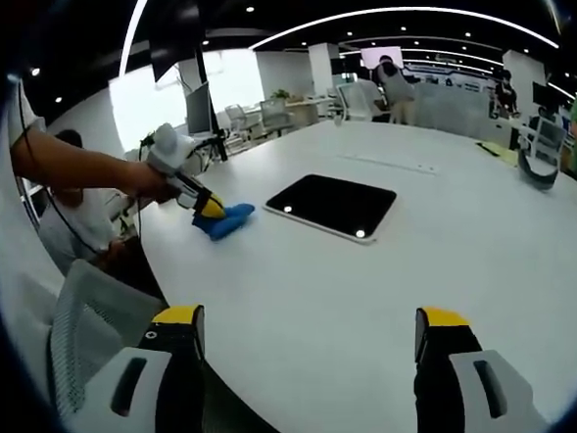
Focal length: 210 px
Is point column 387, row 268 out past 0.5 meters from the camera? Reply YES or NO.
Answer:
NO
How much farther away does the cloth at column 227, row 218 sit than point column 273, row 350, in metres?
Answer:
About 0.190 meters
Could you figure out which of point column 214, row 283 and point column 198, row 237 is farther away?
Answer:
Point column 198, row 237
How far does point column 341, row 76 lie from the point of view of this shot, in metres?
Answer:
About 3.453 meters
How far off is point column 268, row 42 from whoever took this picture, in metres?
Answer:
About 4.270 meters
